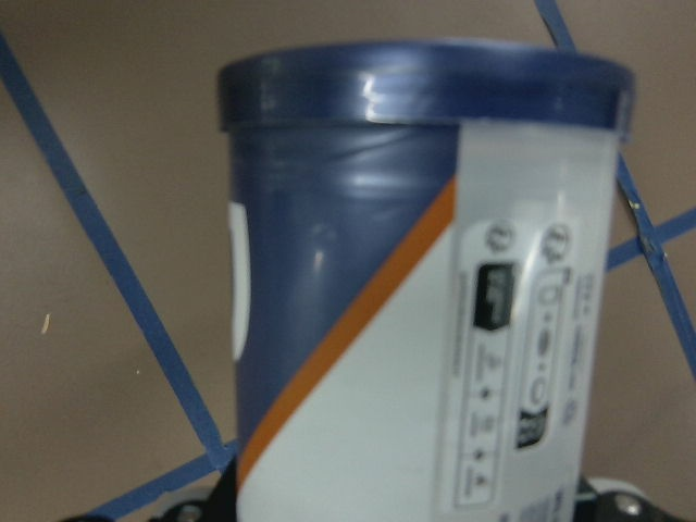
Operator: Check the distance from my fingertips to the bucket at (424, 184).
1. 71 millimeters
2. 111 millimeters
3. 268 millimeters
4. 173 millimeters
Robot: 2
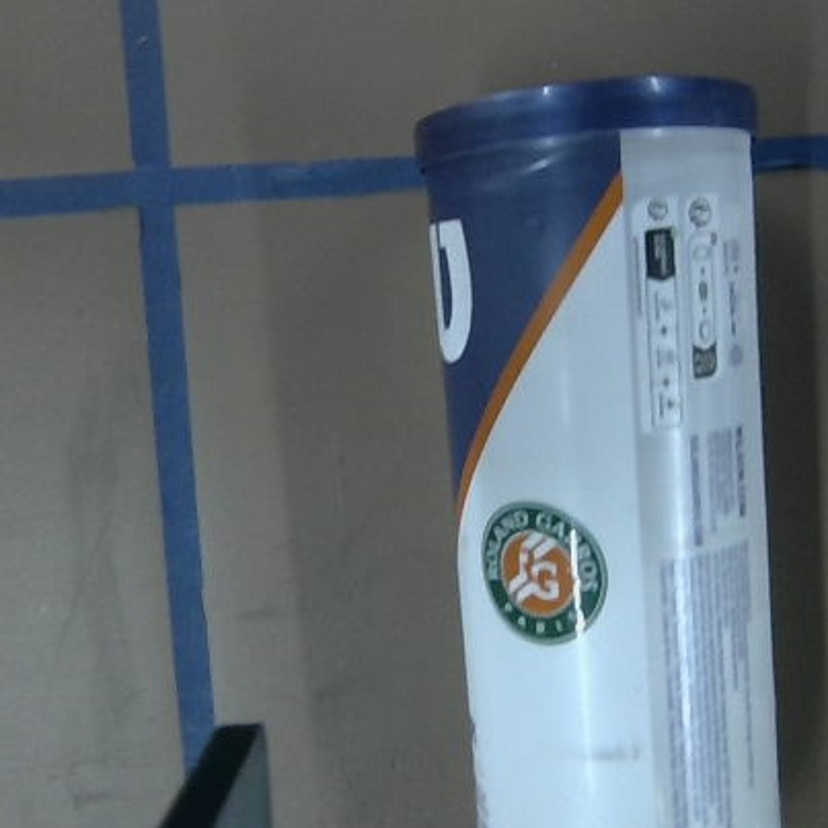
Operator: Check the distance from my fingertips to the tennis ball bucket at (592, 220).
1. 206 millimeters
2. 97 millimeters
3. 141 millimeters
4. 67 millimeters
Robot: 2
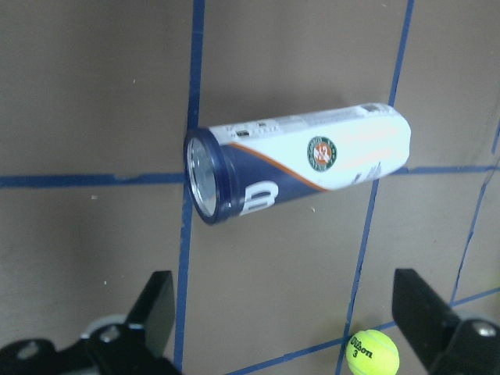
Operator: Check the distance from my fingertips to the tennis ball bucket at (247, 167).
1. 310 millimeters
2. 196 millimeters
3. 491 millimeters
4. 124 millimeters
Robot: 4
